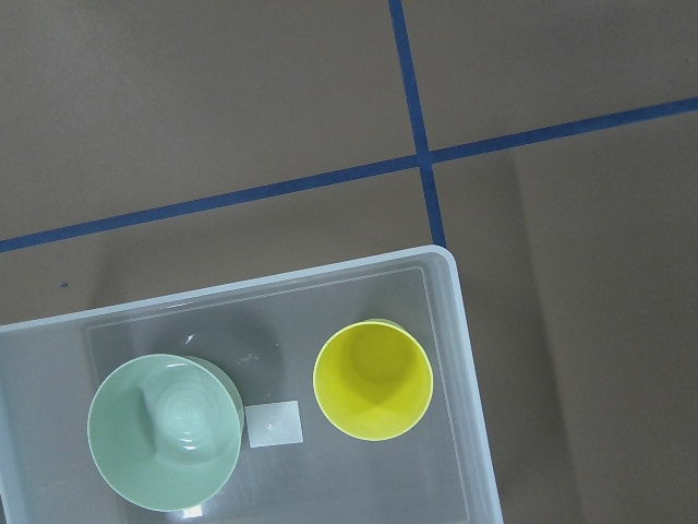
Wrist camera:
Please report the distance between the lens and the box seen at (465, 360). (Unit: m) 0.314 meters
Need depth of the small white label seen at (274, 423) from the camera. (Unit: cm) 41.6 centimeters
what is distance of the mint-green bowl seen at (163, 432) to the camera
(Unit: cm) 42.6 centimeters
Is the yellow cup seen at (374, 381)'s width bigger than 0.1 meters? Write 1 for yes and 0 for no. 0
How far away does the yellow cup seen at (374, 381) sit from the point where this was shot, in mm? 401 millimeters
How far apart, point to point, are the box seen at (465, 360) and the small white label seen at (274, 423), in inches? 7.1 inches
